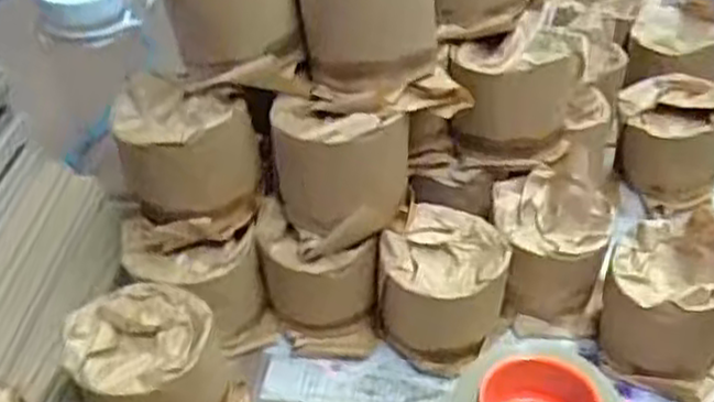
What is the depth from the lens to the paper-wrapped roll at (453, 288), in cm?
62.0
